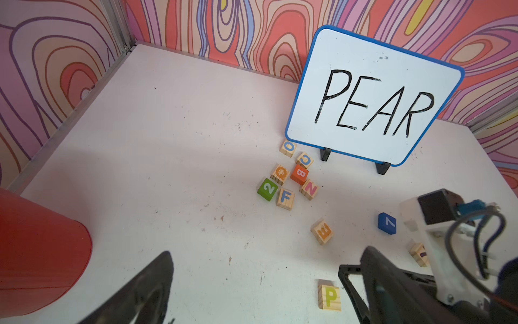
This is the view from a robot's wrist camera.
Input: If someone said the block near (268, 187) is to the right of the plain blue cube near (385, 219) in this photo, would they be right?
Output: No.
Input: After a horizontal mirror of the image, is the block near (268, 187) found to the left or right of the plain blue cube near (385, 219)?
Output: Right.
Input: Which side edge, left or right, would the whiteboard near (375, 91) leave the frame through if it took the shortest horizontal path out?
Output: Right.
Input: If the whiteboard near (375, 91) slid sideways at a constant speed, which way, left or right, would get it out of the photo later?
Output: Left.
